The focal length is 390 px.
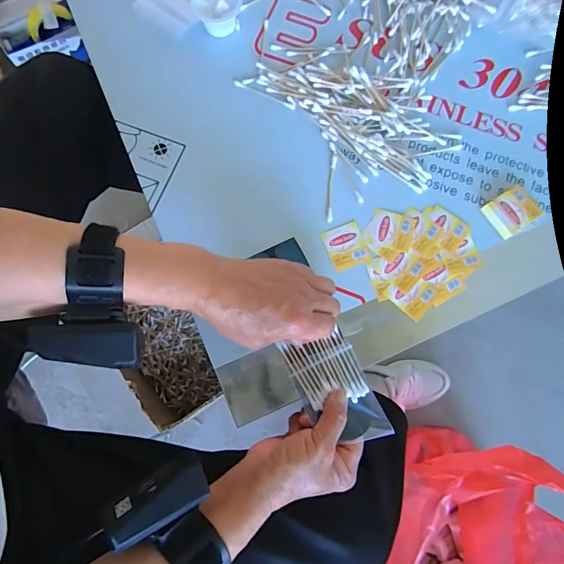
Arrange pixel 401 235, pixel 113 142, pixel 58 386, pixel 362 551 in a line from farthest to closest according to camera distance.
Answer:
1. pixel 58 386
2. pixel 113 142
3. pixel 401 235
4. pixel 362 551

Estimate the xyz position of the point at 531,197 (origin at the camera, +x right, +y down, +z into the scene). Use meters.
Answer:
(0.262, -0.089, 0.408)

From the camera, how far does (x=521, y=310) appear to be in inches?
33.71

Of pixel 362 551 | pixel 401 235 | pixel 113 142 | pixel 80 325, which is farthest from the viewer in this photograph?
pixel 113 142

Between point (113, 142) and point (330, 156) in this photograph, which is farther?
point (113, 142)

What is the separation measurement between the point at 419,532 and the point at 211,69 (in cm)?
67.0

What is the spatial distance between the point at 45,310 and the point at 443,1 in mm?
502

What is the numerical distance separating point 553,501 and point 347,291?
46.7 centimetres

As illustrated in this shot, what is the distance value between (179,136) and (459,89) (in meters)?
0.32

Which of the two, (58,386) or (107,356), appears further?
(58,386)

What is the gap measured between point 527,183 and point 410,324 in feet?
0.66

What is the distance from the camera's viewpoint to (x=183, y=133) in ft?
1.37

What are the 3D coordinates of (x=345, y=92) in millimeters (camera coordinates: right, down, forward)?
(69, -206, 420)

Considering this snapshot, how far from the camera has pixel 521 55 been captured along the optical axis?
44.1 cm

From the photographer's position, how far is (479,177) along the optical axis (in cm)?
41.4

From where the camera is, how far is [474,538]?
2.187 feet

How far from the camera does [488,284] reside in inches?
15.36

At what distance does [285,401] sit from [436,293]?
18.3 centimetres

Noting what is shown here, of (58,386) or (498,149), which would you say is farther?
(58,386)

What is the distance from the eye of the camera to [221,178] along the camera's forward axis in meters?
0.41

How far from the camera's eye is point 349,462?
335 mm

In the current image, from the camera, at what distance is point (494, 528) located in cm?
64.2

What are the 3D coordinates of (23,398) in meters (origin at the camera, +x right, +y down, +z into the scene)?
(-0.261, 0.118, 0.391)
